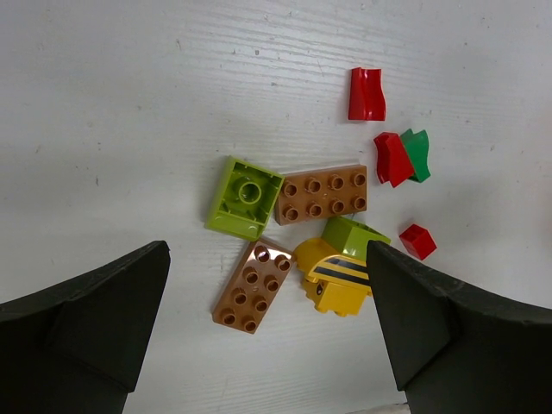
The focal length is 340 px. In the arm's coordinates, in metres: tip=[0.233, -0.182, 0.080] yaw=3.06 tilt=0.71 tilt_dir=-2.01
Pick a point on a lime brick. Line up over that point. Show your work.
Lime brick: pixel (244, 197)
Spot straight below the gripper: (243, 220)
Error right in the image ≈ 0.002 m
Error up in the image ≈ 0.013 m
Image right, in the arm's axes = (cos(yaw), sin(yaw)) = (cos(3.06), sin(3.06)) = (-0.997, 0.082)
Image up, in the arm's axes = (-sin(yaw), cos(yaw)) = (-0.082, -0.997)
Move = error right · image right + error up · image up = 0.002 · (-0.997, 0.082) + 0.013 · (-0.082, -0.997) = (-0.003, -0.013) m
Goal = tip + move = (0.233, -0.182) + (-0.003, -0.013) = (0.230, -0.195) m
Length of the move = √((-0.003)² + (-0.013)²) = 0.013 m
Already lined up (within 0.02 m)? 0.013 < 0.02, so yes
